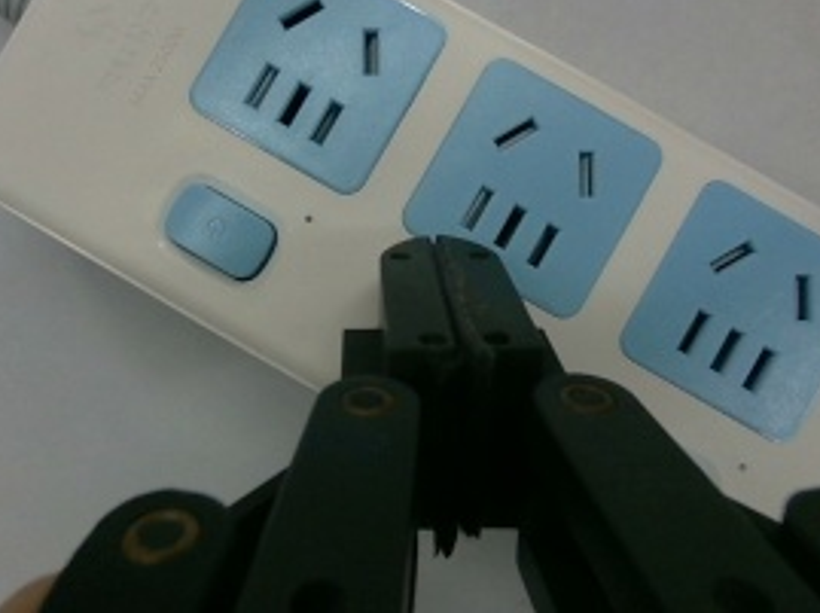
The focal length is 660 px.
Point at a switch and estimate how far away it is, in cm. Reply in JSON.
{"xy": [224, 233], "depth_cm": 11.5}
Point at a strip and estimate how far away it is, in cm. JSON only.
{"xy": [452, 157], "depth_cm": 11.9}
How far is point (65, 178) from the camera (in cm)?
11.5
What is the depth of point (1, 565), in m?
0.14
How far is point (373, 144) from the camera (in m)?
0.12
